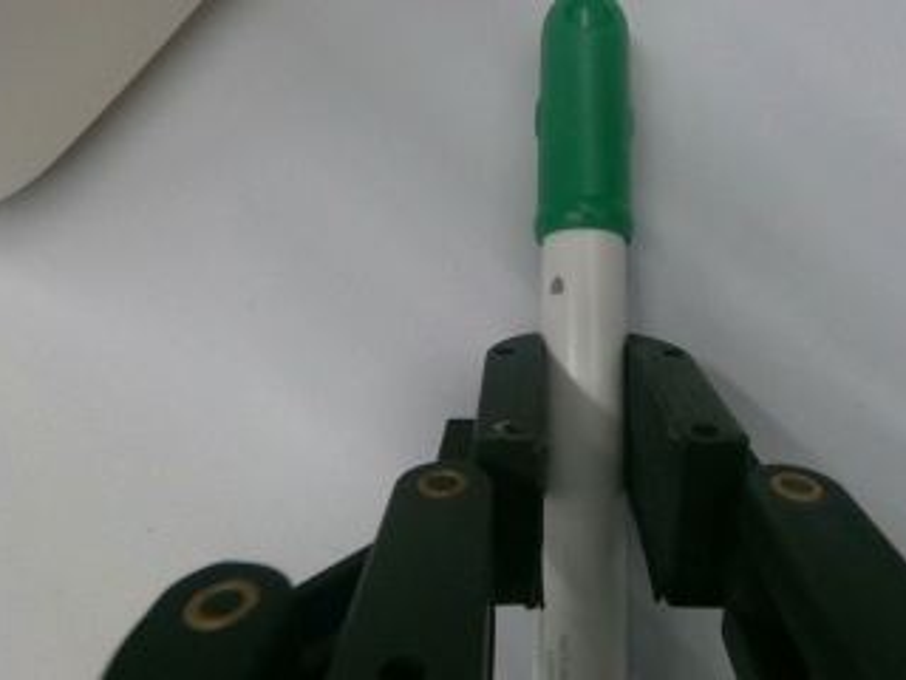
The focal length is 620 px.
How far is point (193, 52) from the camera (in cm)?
12.6
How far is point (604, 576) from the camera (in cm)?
8.5
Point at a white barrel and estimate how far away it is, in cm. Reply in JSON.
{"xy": [581, 412], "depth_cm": 8.7}
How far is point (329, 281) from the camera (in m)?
0.118
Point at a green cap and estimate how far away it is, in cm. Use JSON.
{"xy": [578, 120], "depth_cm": 8.8}
